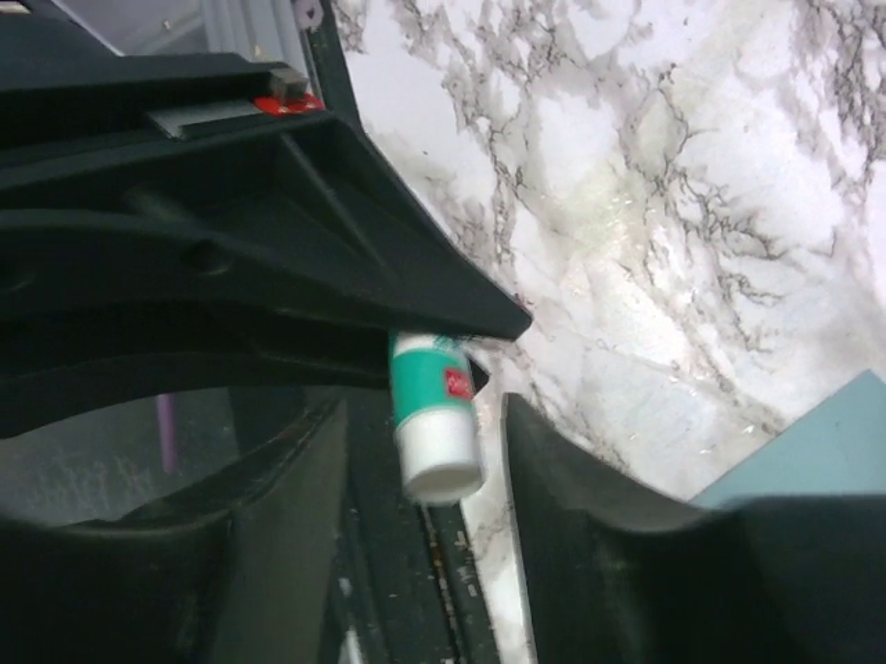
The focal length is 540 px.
Looking at the small white cap, how wide is it? (Unit: centimeters) 1.7 cm
Estimate the distance between the camera and the small white cap. (Unit: centimeters) 11.2 cm
